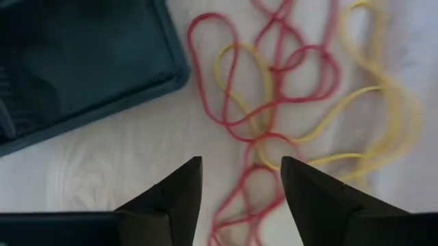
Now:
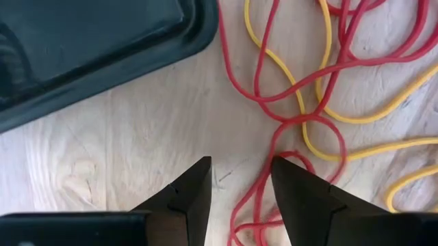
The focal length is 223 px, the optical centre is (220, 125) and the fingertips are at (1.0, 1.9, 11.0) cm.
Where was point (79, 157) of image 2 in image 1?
[90, 171]
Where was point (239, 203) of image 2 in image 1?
[220, 208]
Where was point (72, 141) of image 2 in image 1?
[86, 156]
